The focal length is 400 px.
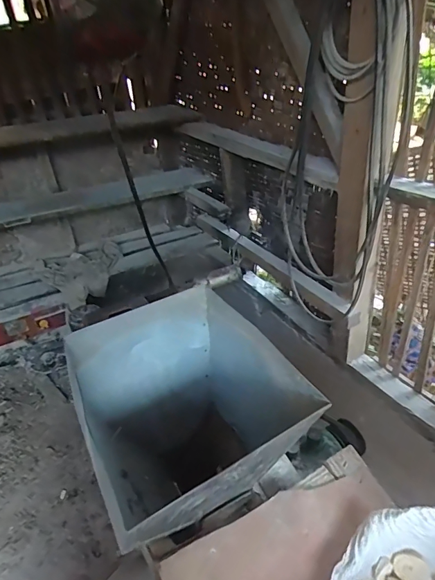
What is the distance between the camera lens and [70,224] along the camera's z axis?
2.00 m

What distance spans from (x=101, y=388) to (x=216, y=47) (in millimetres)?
1471

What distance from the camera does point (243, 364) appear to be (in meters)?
0.55

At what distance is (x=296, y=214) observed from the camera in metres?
1.23

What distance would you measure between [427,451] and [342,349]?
371mm

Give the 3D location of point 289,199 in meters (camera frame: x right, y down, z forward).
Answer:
(0.221, -0.279, 1.243)

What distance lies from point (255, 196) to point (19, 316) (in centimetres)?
127.6

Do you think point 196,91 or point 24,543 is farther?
point 196,91

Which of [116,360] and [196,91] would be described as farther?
[196,91]

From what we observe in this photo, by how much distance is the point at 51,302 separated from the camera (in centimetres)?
192.7

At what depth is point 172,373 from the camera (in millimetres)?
607

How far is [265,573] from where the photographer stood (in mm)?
477

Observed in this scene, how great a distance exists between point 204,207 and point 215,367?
1225mm

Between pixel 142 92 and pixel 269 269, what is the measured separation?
47.37 inches

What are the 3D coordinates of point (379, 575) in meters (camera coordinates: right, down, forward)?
(0.192, 0.339, 0.478)

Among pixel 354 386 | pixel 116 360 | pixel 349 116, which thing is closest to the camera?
pixel 116 360

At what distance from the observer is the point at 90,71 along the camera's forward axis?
6.005 ft

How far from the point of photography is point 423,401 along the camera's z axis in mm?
1190

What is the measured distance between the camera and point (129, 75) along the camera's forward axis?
6.437ft

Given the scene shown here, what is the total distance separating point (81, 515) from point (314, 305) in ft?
3.92

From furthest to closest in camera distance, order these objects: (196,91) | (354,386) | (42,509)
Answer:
1. (196,91)
2. (42,509)
3. (354,386)

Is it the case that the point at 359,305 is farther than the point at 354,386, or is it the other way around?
the point at 354,386

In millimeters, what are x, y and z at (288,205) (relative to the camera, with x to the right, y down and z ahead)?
(217, -257, 1228)
